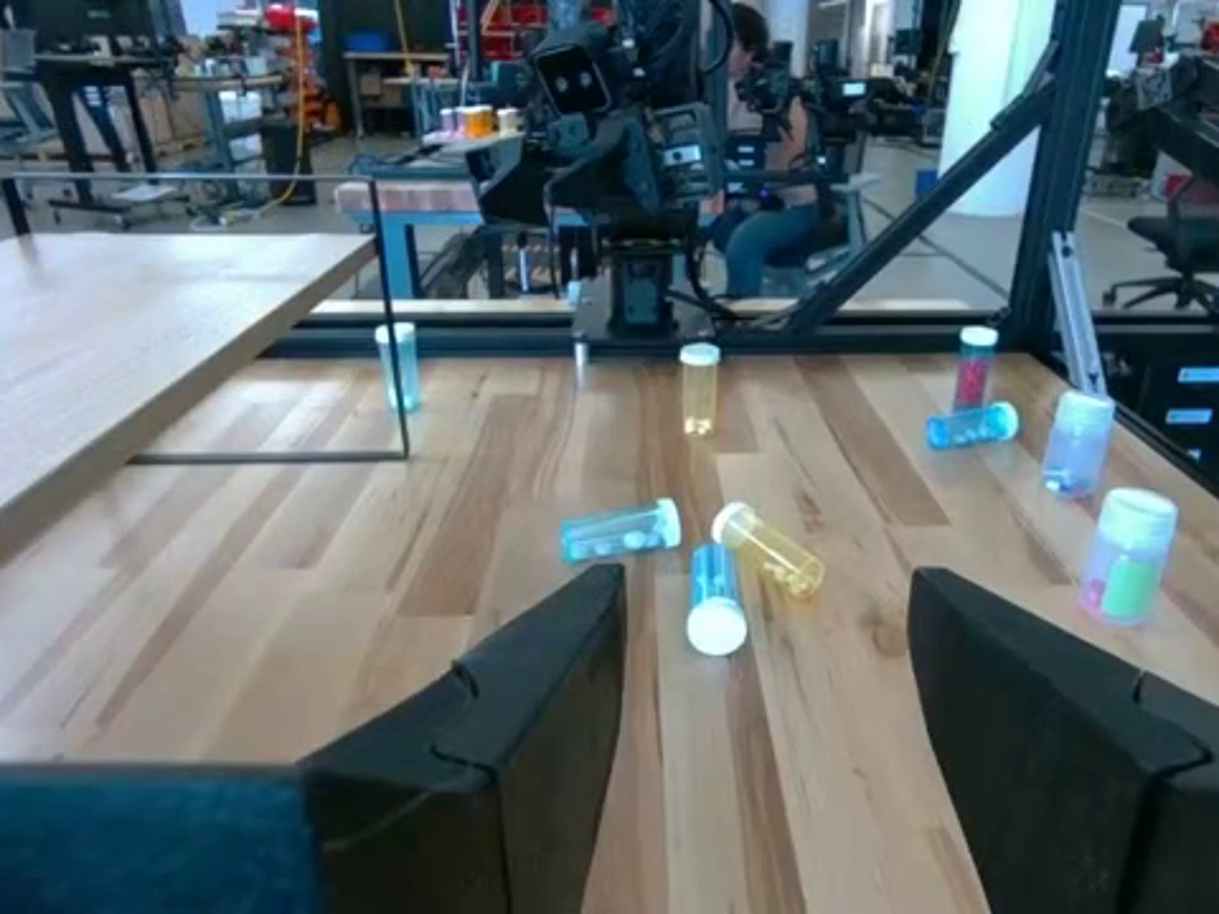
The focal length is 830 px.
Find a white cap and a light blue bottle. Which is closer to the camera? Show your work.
White cap: at (1141, 511), depth ≈ 37.9 cm
Light blue bottle: at (989, 422), depth ≈ 58.4 cm
Comparison: 37.9 < 58.4
Closer to the camera: white cap
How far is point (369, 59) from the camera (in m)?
4.933
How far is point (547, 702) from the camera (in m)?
0.068
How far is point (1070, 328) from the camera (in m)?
0.703
